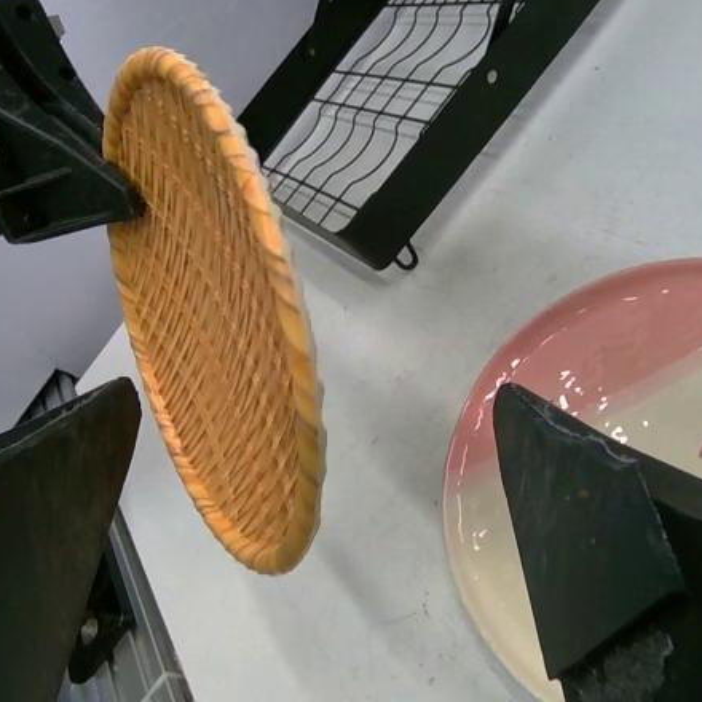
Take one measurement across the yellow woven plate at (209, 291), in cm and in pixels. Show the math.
Actual size ≈ 16.1 cm
Edges: (142, 50), (284, 570)
Size in the image = sqrt((284 - 142)^2 + (570 - 50)^2) = 539 px
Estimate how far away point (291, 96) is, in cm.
65.2
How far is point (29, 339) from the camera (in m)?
0.767
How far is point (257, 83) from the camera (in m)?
0.780
